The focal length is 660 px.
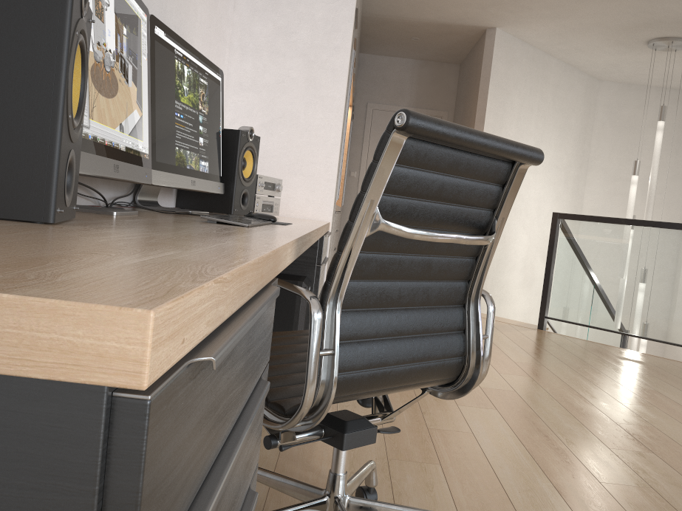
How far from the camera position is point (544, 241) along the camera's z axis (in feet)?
24.0

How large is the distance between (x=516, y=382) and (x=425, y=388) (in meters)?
2.08

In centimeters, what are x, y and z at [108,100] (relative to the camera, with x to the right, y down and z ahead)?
(-48, -32, 136)

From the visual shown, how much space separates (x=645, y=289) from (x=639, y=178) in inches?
132

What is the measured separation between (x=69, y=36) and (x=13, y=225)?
0.86 feet

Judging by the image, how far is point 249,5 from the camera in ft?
10.7

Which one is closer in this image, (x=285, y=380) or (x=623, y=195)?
(x=285, y=380)

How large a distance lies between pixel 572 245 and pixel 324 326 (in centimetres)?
465

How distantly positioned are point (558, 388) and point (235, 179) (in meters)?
2.09

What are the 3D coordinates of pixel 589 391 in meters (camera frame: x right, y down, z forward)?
(1.33, 0.73, 3.51)

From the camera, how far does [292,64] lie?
3289 mm

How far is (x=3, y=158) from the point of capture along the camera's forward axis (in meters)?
0.85

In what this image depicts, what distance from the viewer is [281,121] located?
10.9ft

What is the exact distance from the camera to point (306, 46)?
129 inches

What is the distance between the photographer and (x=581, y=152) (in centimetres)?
768

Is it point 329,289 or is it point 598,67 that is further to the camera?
point 598,67

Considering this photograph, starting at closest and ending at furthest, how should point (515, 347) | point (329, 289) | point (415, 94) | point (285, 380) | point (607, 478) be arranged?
point (329, 289) → point (285, 380) → point (607, 478) → point (515, 347) → point (415, 94)

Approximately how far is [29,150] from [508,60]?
6160mm

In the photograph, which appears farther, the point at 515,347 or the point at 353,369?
the point at 515,347

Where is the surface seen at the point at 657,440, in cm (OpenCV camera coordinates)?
(134, 78, 275)

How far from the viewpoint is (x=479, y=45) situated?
6.58 meters

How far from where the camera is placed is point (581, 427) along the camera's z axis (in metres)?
2.81

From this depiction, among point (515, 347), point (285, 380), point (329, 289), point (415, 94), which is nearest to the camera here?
point (329, 289)
